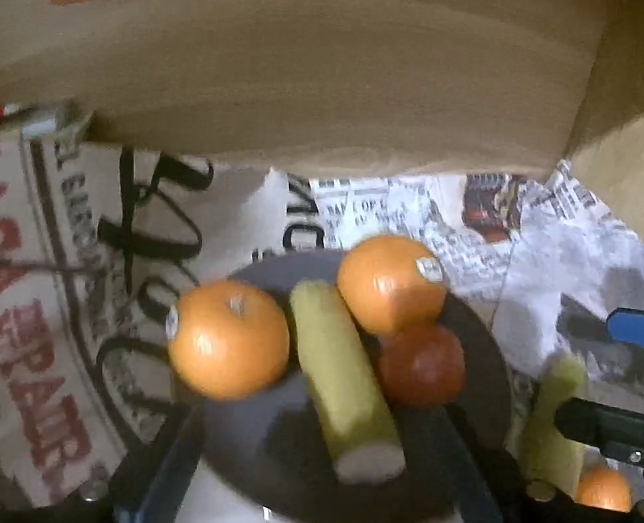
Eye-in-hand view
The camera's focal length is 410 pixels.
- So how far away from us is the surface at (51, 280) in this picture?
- Around 7.2 inches.
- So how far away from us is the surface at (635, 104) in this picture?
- Around 12.6 inches.
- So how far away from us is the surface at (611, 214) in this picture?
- Around 15.0 inches.
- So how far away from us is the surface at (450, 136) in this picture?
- Around 14.8 inches.
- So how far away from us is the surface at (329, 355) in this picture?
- Around 7.7 inches.
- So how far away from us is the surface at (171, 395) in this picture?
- Around 8.1 inches.
